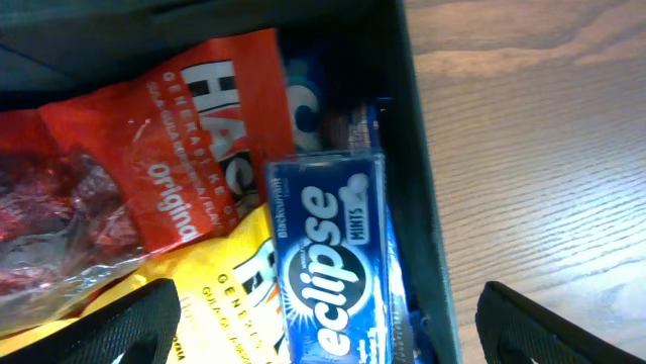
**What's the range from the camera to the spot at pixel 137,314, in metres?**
The camera is 0.076 metres from the spot at pixel 137,314.

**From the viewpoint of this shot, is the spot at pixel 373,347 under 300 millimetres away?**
yes

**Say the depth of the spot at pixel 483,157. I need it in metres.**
0.217 metres from the camera.

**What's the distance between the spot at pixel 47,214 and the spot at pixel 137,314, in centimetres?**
Just about 6.2 centimetres.

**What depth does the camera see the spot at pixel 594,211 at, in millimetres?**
251 millimetres, roughly.

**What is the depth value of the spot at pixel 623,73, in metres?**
Maybe 0.239 metres.

